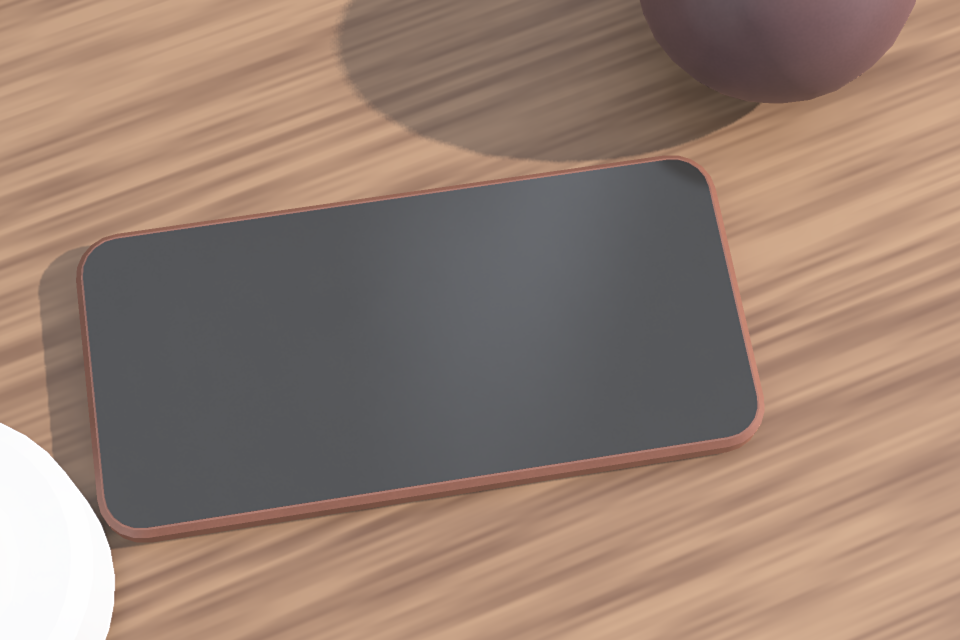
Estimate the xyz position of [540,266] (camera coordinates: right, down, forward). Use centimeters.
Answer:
(1.5, -1.3, 43.3)

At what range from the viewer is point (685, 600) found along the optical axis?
414 mm

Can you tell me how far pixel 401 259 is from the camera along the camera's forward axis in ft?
1.420

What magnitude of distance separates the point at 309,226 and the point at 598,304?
0.242ft

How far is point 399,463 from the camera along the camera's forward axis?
0.415 metres

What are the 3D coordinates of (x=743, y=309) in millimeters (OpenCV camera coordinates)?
(65, -3, 432)

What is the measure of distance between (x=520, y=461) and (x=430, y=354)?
0.034 m

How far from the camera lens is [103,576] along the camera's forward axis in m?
0.395

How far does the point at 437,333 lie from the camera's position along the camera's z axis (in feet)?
1.400

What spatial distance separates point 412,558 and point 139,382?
0.077 metres

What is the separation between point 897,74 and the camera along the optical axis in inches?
18.22

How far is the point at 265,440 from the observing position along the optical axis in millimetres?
417

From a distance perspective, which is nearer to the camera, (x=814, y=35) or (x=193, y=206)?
(x=814, y=35)

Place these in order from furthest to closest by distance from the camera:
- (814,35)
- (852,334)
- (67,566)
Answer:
(852,334) → (814,35) → (67,566)

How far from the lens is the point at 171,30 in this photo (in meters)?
0.462

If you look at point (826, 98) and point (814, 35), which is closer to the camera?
point (814, 35)

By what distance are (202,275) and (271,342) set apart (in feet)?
0.080
